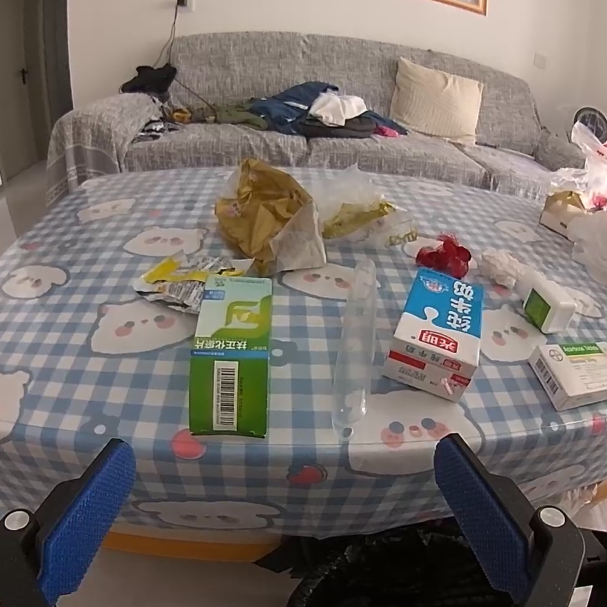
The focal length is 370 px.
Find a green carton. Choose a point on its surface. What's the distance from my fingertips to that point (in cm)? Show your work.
Where the fingertips would meet: pixel (282, 438), depth ≈ 13.1 cm
Green carton: pixel (230, 346), depth ≈ 22.5 cm
Forward = object depth - fingertip depth = 22.5 - 13.1 = 9.4 cm
Right of the fingertips ≈ -3.2 cm
Down from the fingertips ≈ -3.2 cm
Distance = sqrt(forward^2 + right^2 + down^2) = sqrt(9.4^2 + (-3.2)^2 + (-3.2)^2) = 10.4 cm
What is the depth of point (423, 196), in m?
0.594
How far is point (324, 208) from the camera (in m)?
0.391
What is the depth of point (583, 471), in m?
0.296
